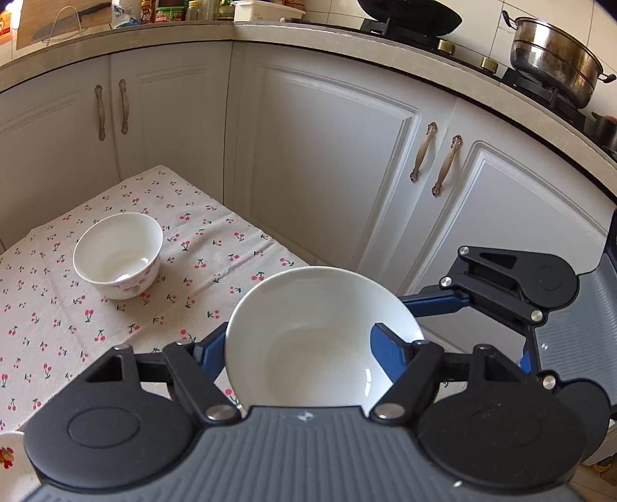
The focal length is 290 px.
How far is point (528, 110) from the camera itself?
318 mm

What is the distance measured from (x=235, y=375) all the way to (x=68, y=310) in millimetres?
269

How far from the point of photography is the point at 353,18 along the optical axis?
0.816m

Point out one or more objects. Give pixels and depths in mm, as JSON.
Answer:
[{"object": "small white bowl", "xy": [116, 259], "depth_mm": 301}, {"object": "cherry-print tablecloth", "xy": [201, 270], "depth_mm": 325}, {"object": "large white bowl", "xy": [309, 340], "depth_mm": 172}]

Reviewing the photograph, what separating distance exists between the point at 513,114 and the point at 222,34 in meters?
0.691

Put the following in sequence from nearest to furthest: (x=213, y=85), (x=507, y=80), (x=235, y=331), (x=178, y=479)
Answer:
(x=178, y=479), (x=235, y=331), (x=507, y=80), (x=213, y=85)

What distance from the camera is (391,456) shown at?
4.2 cm

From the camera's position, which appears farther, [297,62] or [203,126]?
[203,126]

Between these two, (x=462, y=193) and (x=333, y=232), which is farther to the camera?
(x=333, y=232)

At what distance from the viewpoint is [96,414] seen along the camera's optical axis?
0.153 feet

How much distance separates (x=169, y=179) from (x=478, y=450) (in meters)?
0.520

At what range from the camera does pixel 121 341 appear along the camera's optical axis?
0.240 m

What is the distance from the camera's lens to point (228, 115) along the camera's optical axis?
806 mm

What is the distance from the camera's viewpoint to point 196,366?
8.3 cm

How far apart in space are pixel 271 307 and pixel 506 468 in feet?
0.462

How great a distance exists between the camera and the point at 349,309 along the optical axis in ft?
0.578

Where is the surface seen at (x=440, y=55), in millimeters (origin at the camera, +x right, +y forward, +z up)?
(239, 370, 359)

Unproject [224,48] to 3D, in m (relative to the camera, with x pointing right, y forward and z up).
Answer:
(-0.230, 0.633, 0.599)
